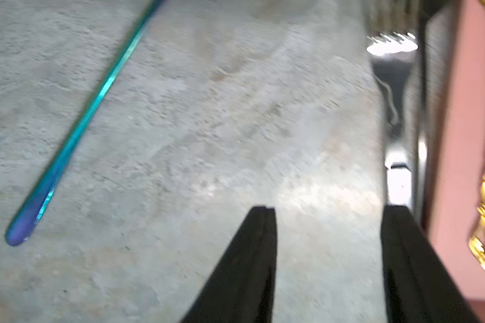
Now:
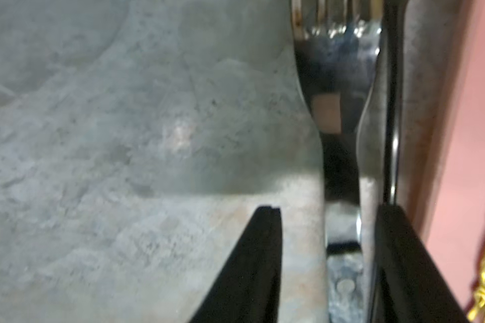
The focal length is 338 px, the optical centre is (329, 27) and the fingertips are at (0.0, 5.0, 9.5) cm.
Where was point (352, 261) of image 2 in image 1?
[402, 173]
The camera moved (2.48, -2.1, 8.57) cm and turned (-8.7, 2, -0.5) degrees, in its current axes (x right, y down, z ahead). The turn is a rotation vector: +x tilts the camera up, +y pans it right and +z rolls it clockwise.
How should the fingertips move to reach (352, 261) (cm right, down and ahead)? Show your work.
Match in image 1: (402, 173)
Lens distortion: small
Corrected for the turn = (402, 173) rotated by (8.7, -2, 0.5) degrees = (385, 115)
Parallax in y = 115 − 261 = -146 px
Pixels from centre = 115 − 27 = 88 px
Depth = (focal length × move down − pixels from centre × move ahead) ÷ parallax = (338 × (-2.1) − 88 × 8.57) ÷ (-146) = (-709.8 − 754.16) ÷ (-146) = -1463.96 ÷ (-146) = 10.0 cm
Right of the camera ≈ 0.7 cm
Down from the camera ≈ 6.5 cm
From the fingertips = (right, down, depth) − fingertips = (0.7, 6.5, 10.0) − (0.0, 5.0, 9.5) = (0.7, 1.5, 0.5) cm
If I closed now, would that point be between the fingertips? maybe
